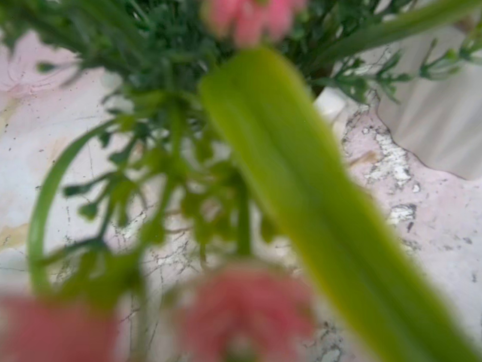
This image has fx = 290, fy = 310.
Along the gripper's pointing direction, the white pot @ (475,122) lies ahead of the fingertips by 0.057 m.
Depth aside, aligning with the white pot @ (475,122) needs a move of 0.099 m to the right and 0.045 m up.
